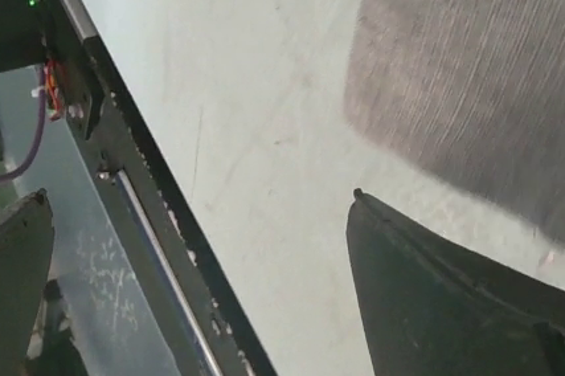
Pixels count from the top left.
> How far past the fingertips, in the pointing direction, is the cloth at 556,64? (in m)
0.01
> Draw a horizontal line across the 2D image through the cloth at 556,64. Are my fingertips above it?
no
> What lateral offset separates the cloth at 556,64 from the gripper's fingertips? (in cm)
8 right
